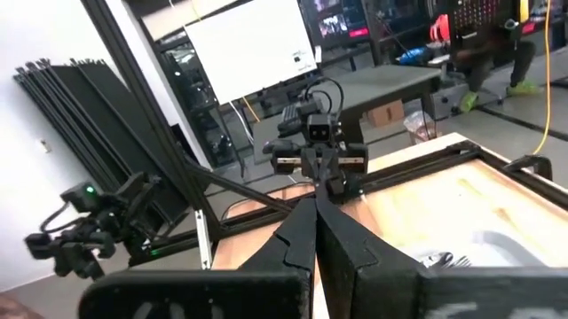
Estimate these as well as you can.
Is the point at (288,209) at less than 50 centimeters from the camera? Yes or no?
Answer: No.
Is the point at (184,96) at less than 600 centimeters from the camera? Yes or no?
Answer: Yes.
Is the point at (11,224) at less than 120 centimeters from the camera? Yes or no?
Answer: No.
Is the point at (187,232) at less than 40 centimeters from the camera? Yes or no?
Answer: No.
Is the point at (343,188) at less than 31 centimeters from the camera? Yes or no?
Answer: No.
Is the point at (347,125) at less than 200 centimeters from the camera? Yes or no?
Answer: Yes.
